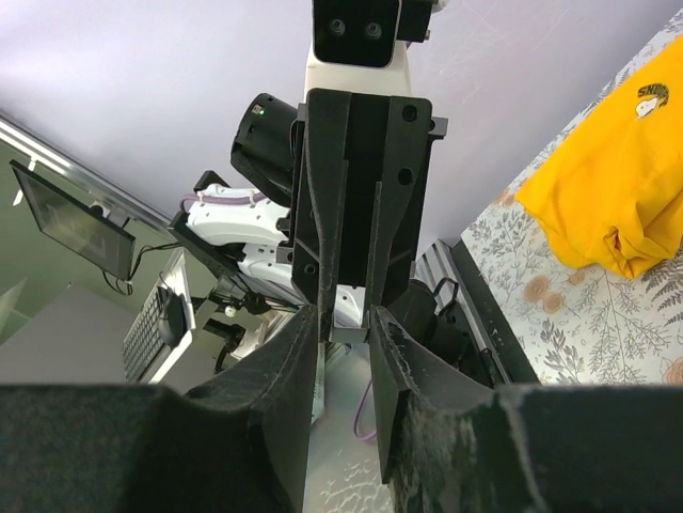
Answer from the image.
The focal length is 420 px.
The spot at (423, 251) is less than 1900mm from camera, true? yes
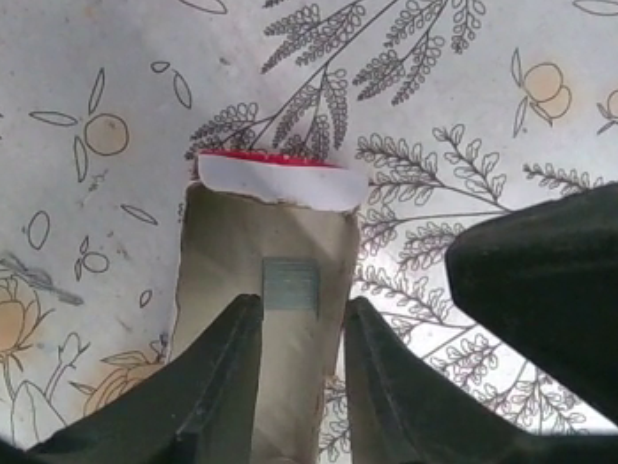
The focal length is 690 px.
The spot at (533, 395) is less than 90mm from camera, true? no
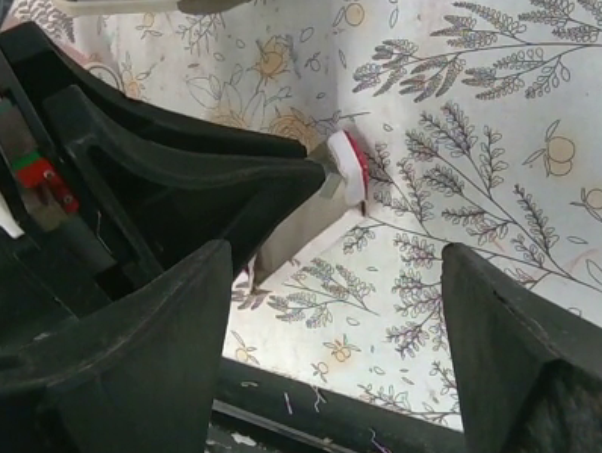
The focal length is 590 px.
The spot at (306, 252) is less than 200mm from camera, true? no
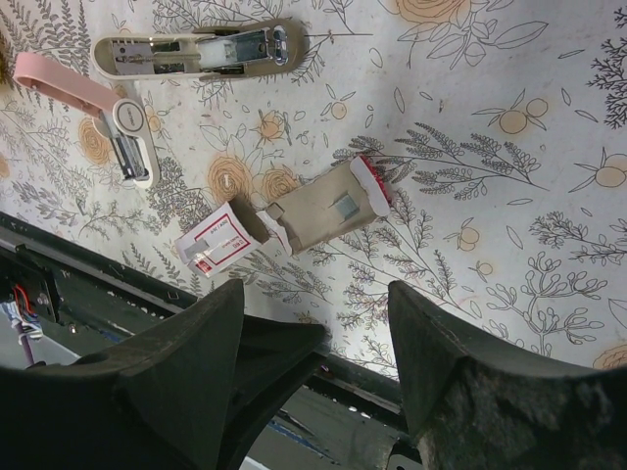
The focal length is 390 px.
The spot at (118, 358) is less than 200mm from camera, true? yes
